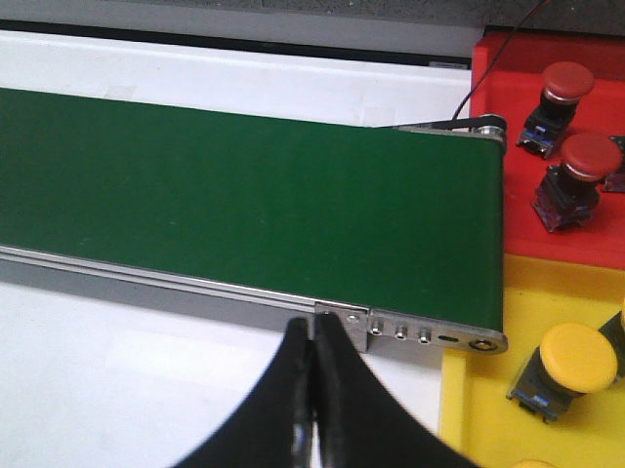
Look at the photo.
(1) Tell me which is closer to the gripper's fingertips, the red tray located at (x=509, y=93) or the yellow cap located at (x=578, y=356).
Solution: The yellow cap.
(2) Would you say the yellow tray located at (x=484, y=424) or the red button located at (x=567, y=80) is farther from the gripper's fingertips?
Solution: The red button.
